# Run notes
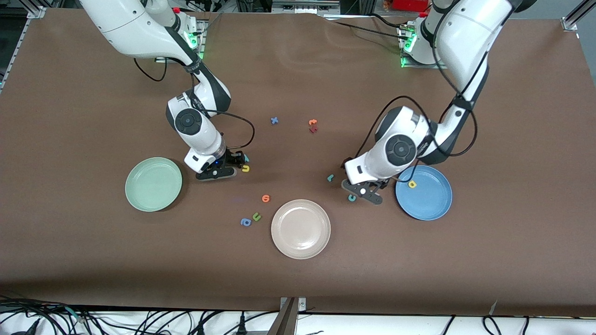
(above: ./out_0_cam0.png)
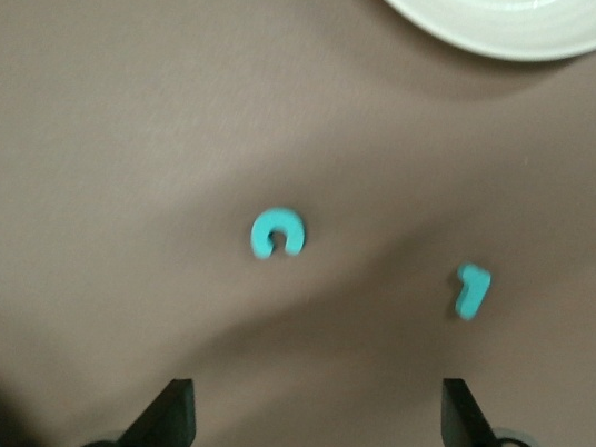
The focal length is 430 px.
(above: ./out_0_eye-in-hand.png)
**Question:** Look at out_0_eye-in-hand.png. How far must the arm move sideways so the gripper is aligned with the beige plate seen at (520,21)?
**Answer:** Estimate: 9.3 centimeters to the right.

